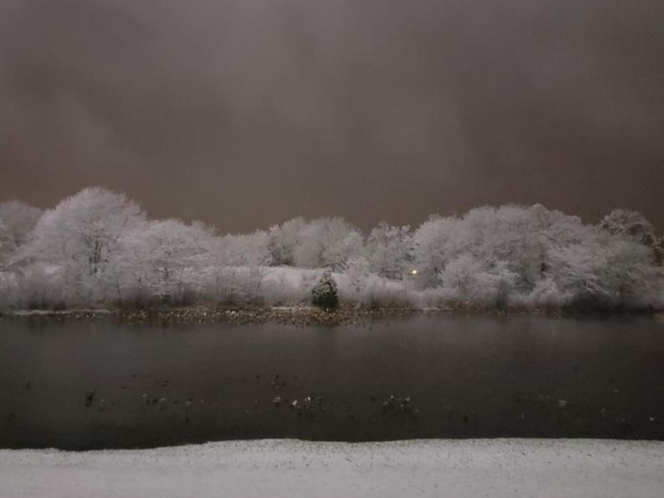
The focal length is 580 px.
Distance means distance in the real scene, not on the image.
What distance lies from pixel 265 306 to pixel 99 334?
24085 mm

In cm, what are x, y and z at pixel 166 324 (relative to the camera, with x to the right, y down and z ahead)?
(-1546, 704, 5349)

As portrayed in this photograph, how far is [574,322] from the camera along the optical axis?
202 feet

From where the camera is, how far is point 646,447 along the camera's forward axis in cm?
1930

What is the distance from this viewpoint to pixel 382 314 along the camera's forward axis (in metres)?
64.8

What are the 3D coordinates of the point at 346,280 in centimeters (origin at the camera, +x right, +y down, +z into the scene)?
(194, 418, 7890)

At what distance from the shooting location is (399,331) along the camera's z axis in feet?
164

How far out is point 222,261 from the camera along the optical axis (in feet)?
260

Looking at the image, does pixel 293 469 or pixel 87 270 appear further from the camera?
pixel 87 270

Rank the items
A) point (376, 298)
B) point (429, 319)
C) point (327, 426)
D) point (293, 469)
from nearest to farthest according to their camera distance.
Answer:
point (293, 469) < point (327, 426) < point (429, 319) < point (376, 298)

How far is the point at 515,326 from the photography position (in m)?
55.7

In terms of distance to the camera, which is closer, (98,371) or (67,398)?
(67,398)

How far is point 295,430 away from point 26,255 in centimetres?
6652

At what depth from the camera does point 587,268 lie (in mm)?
79473

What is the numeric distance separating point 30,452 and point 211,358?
17839 mm

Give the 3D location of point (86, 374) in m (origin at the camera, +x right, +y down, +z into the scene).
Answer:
(-13.23, 6.73, 30.91)

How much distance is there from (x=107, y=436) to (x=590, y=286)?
71.8 metres

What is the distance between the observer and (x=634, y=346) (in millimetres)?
43896

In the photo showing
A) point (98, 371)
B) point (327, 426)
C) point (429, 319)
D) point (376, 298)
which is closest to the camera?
point (327, 426)

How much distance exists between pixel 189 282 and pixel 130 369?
37652 millimetres

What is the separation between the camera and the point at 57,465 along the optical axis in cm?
1671

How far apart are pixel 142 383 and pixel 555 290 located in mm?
62748

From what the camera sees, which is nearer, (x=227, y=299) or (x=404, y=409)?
(x=404, y=409)
